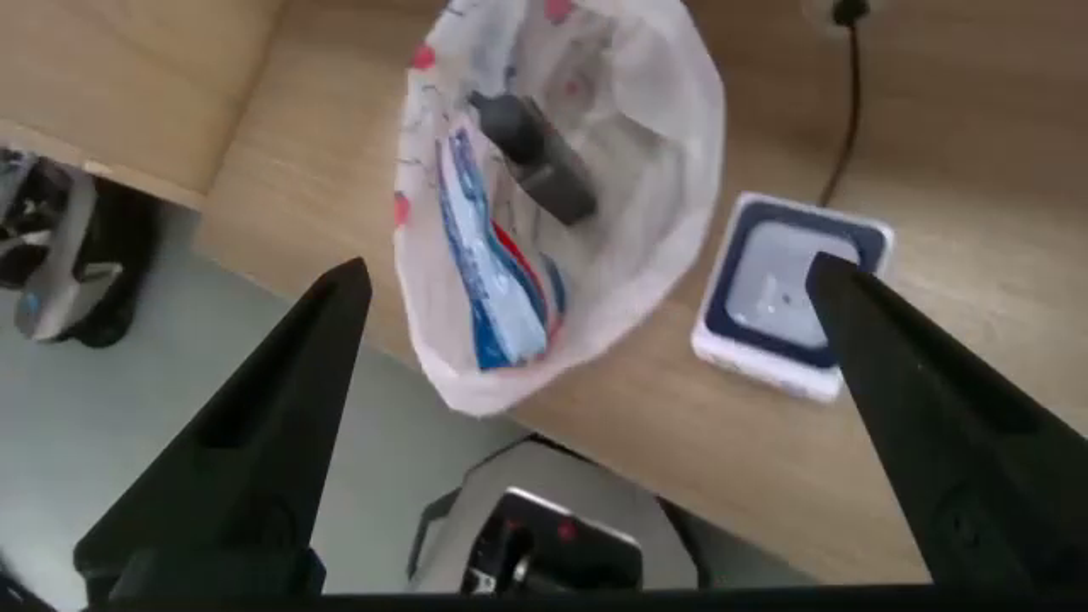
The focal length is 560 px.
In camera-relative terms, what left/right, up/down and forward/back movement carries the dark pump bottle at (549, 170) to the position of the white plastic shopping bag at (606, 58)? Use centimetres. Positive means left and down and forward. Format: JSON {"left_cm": -4.6, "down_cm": -10.3, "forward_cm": 5.2}
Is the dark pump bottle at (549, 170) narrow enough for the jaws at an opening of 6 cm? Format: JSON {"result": true}
